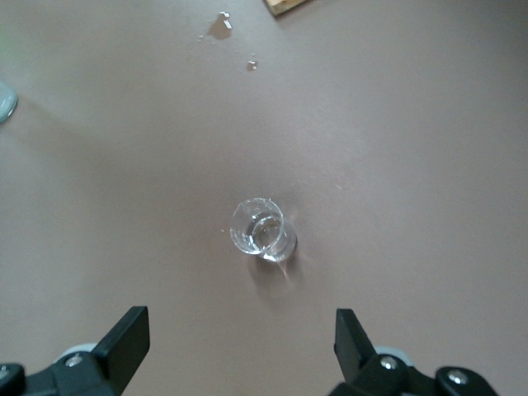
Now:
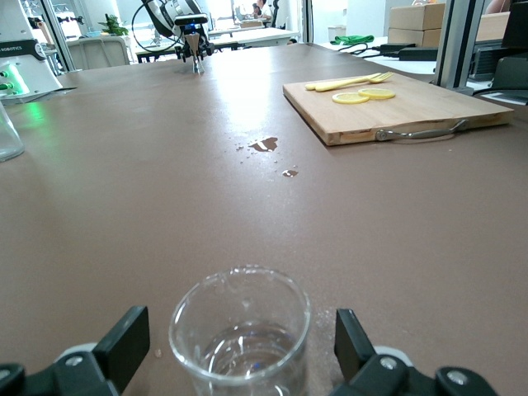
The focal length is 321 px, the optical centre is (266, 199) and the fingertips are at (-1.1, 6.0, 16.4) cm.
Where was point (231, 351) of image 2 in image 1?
[258, 227]
